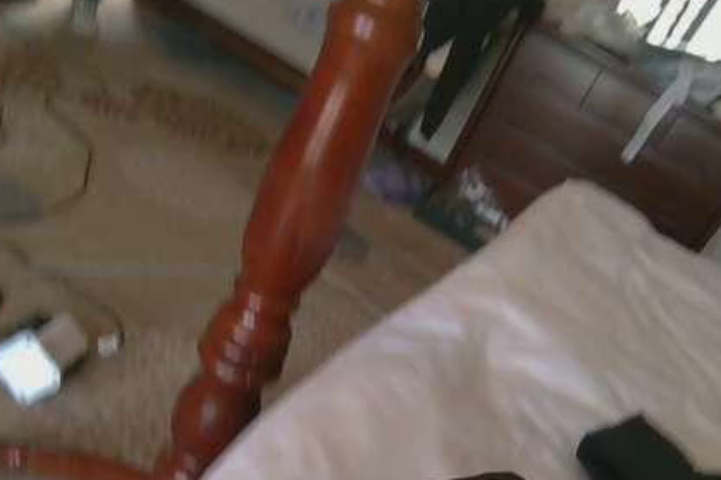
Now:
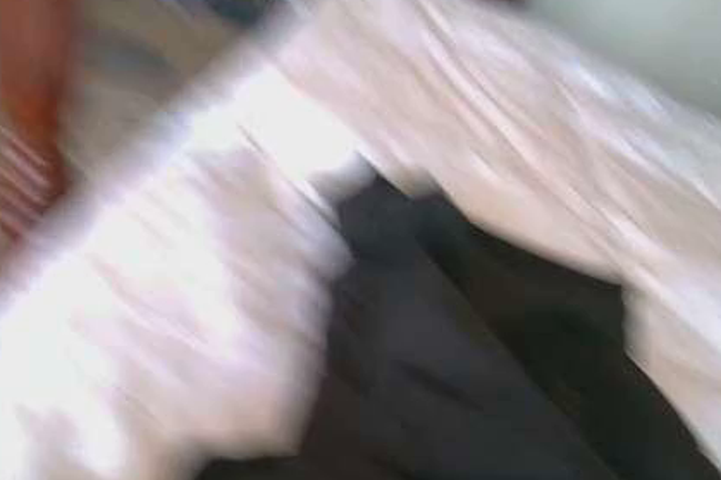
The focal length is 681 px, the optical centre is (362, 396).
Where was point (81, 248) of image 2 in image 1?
[309, 418]
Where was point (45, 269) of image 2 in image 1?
[271, 431]
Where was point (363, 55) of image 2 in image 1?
[580, 280]
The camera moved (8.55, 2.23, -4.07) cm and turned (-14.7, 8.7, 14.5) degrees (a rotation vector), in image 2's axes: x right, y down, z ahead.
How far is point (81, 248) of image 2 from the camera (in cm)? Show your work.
Same point in image 1: (309, 418)
Lens distortion: small
Without the rotation = (309, 418) rotated by (14.7, -8.7, -14.5) degrees = (186, 268)
Disparity in x = 186 − 81 = 105 px
Pixels from centre = 186 − 362 = -176 px
Depth = (focal length × move right − pixels from centre × move ahead) ÷ disparity = (681 × 8.55 − (-176) × (-4.07)) ÷ 105 = (5822.55 − 716.32) ÷ 105 = 5106.23 ÷ 105 = 48.6 cm
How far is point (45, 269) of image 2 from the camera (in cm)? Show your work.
Same point in image 1: (271, 431)
Lens distortion: small
Without the rotation = (271, 431) rotated by (14.7, -8.7, -14.5) degrees = (151, 291)
Disparity in x = 151 − 45 = 106 px
Pixels from centre = 151 − 362 = -211 px
Depth = (focal length × move right − pixels from centre × move ahead) ÷ disparity = (681 × 8.55 − (-211) × (-4.07)) ÷ 106 = (5822.55 − 858.77) ÷ 106 = 4963.78 ÷ 106 = 46.8 cm
